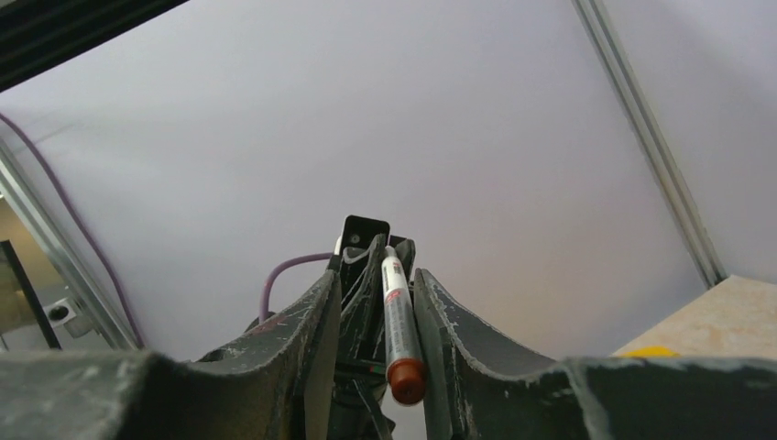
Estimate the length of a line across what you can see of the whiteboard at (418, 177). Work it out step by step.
True span ≈ 108.4 cm
Opposite edges: (62, 179), (652, 176)
Apparent span = √((652 − 62)² + (179 − 176)²) = 590 px
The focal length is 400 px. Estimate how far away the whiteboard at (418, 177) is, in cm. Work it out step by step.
Distance = focal length × true span ÷ apparent span = 400 × 108.4 ÷ 590 = 73.5 cm
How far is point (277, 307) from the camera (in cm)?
71.2
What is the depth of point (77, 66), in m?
0.65
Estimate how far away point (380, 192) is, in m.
0.72
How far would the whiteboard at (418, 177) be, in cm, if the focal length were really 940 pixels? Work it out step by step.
Distance = focal length × true span ÷ apparent span = 940 × 108.4 ÷ 590 = 172.7 cm
